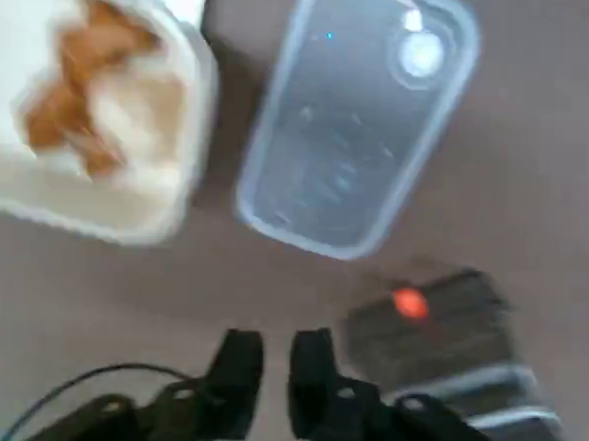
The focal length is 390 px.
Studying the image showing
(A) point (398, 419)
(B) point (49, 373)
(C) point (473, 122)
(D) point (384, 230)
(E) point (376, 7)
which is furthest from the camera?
(B) point (49, 373)

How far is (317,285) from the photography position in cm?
32.8

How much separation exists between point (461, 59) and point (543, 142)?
8.3cm

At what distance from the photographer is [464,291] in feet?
1.040

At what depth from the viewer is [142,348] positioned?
1.250 feet

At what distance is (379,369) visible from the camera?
0.366m

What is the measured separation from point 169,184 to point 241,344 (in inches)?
5.65

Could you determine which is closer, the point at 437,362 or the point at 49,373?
the point at 437,362

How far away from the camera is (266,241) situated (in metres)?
0.312

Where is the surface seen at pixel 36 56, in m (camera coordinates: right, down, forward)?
(-0.148, -0.094, 0.224)

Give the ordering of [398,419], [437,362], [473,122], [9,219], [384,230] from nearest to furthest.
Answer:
[398,419] → [473,122] → [384,230] → [9,219] → [437,362]

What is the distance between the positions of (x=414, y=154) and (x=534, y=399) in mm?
227

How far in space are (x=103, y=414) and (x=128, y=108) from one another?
0.153 m

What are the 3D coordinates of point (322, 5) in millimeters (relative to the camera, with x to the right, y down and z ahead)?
(17, -129, 232)

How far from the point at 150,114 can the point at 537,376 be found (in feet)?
1.297

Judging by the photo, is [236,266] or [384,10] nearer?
[384,10]

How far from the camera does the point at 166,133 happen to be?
0.665 ft

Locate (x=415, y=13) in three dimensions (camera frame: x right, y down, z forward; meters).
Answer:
(0.072, -0.124, 0.229)

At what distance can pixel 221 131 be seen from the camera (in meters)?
0.274

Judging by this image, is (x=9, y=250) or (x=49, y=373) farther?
(x=49, y=373)

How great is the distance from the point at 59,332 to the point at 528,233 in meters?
0.433

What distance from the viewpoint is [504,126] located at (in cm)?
25.5

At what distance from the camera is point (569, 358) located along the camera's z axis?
0.340 m
